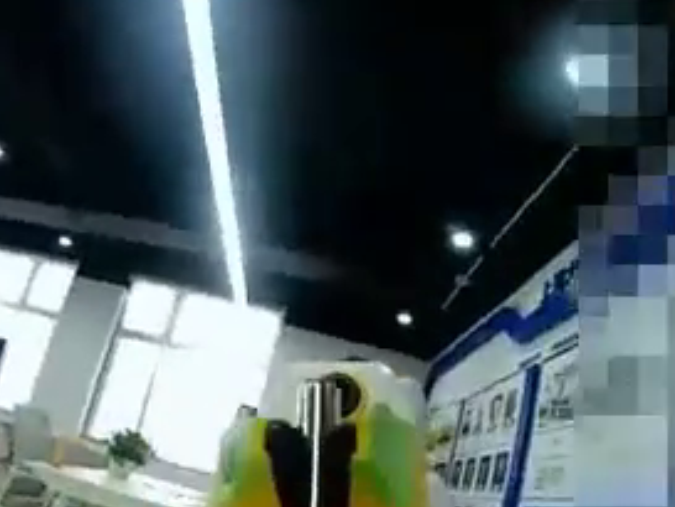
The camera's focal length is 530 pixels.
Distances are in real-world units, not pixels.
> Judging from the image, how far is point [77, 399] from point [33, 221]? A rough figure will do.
About 175 centimeters.
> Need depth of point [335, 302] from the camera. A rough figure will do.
About 490 centimeters.
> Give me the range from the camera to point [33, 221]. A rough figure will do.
About 431 centimeters.
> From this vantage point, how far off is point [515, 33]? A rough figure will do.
About 219 centimeters.
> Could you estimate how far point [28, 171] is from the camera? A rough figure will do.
About 386 centimeters.
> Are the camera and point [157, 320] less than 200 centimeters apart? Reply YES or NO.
NO.
